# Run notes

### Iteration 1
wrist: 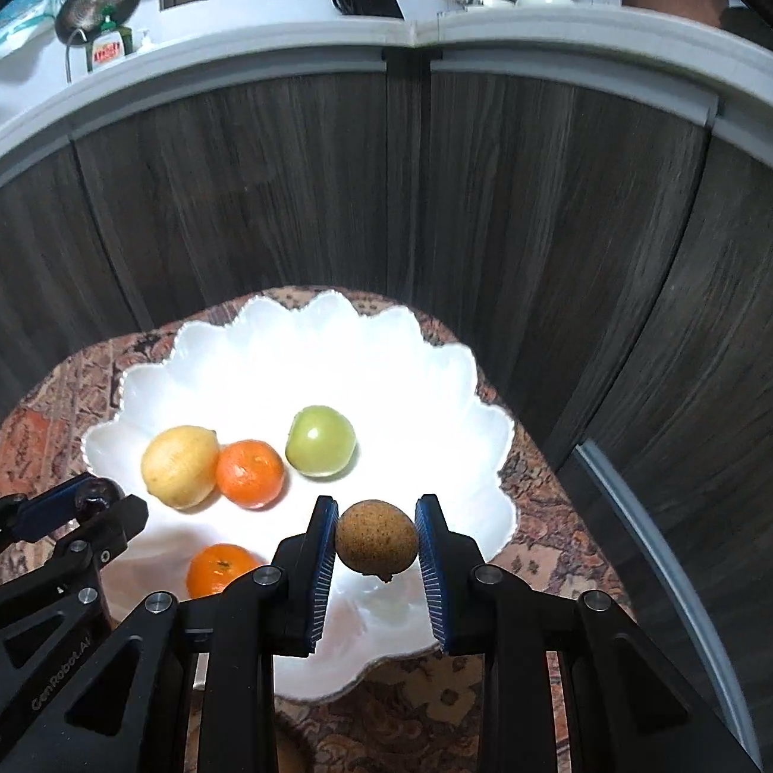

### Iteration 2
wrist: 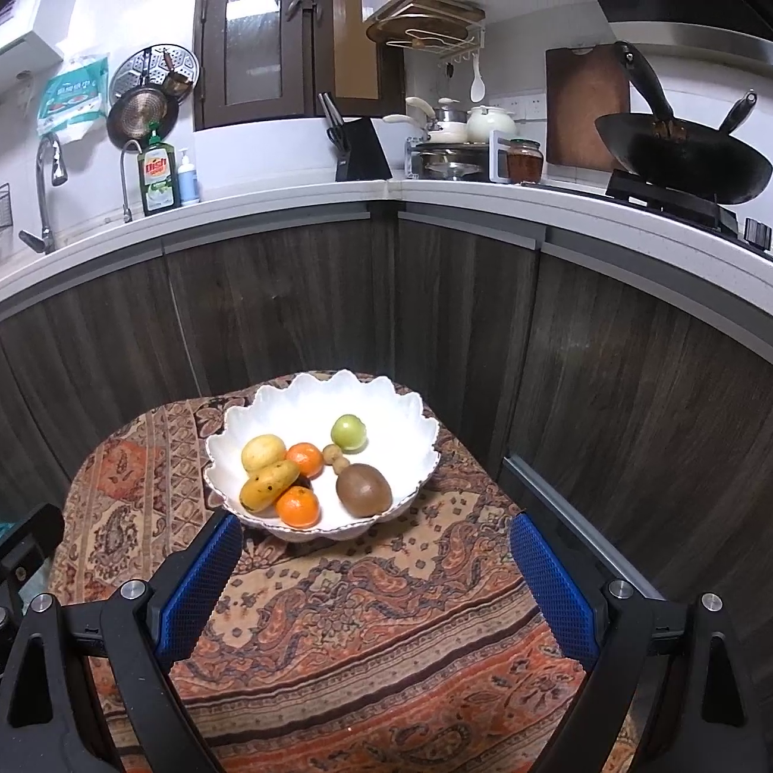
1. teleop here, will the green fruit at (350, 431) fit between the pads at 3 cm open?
no
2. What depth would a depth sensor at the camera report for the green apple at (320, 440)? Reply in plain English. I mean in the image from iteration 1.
Estimated at 22.7 cm.
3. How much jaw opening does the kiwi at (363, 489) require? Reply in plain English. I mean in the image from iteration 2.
That'd be about 5.3 cm.
